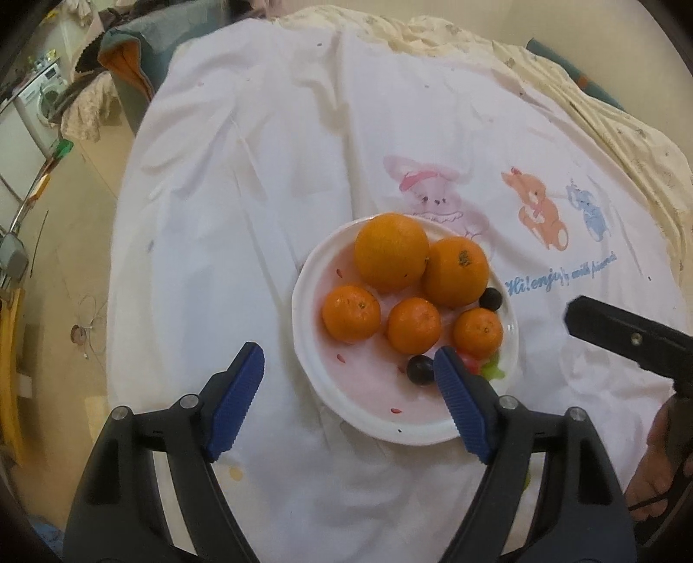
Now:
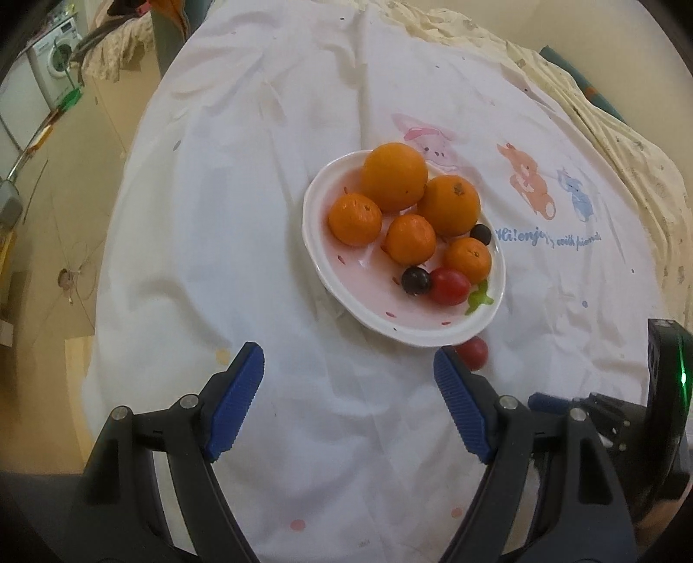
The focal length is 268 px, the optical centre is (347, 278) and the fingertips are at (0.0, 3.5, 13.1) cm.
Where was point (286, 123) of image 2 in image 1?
[265, 197]
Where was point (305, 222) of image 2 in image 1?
[296, 329]
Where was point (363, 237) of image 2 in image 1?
[360, 335]
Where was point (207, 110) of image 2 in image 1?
[177, 194]
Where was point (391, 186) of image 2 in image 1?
[387, 272]
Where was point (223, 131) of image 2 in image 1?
[198, 217]
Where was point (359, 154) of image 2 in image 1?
[351, 226]
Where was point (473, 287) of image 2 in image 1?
[484, 361]
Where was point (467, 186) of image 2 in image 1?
[474, 250]
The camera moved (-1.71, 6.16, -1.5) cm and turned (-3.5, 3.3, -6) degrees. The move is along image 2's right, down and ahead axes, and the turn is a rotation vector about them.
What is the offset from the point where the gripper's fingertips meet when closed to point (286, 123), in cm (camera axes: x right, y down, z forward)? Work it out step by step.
Match in image 1: (265, 197)
Lens distortion: too large to triangulate
Depth ≈ 24.1 cm
Right of the camera ≈ -6.4 cm
Down from the camera ≈ -16.2 cm
From the fingertips = (right, down, depth) - fingertips = (-6.4, -16.2, 24.1) - (0.0, 3.5, 13.1) = (-6.4, -19.7, 11.0) cm
Between the fingers? no
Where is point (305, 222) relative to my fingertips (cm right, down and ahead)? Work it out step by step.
Match in image 1: (296, 329)
Lens distortion: small
Without the rotation = (296, 329) rotated by (3.5, -3.3, 6) degrees = (276, 306)
Parallax in y = 306 - 222 = 84 px
Pixels from centre = 306 - 278 = 28 px
Depth = (focal length * move down - pixels from centre * move ahead) / parallax = (268 * 6.16 - 28 * (-1.5)) / 84 = (1650.88 - (-42)) / 84 = 1692.88 / 84 = 20.2 cm
Right of the camera ≈ -3.3 cm
Down from the camera ≈ -4.3 cm
From the fingertips = (right, down, depth) - fingertips = (-3.3, -4.3, 20.2) - (0.0, 3.5, 13.1) = (-3.3, -7.8, 7.1) cm
Between the fingers? no
